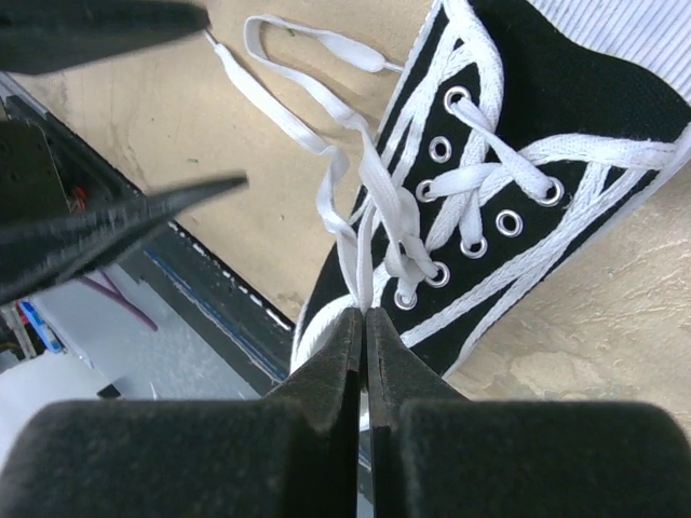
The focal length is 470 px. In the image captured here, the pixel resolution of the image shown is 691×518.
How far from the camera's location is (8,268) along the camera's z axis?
131 mm

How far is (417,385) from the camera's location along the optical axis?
3.28 inches

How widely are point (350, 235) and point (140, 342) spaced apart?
0.512 m

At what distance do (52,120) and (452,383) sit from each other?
465 millimetres

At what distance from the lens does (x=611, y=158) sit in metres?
0.118

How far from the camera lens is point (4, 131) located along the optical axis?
0.559 ft

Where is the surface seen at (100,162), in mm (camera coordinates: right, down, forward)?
(-229, -91, 451)

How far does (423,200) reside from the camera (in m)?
0.154

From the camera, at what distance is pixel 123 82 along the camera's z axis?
36.2 centimetres

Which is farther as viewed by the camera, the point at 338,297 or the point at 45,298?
the point at 45,298

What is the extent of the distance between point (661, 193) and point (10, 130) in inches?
9.05

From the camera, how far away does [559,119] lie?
126 millimetres

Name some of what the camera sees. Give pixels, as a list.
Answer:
- white lace [378,210]

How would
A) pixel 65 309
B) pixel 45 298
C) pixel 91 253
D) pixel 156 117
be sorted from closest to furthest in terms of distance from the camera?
pixel 91 253, pixel 156 117, pixel 65 309, pixel 45 298

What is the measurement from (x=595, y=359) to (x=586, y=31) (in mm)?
141

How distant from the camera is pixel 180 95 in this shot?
31.9cm

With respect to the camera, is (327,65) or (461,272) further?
(327,65)

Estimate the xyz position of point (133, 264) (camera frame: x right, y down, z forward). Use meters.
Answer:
(-0.219, 0.006, 0.496)
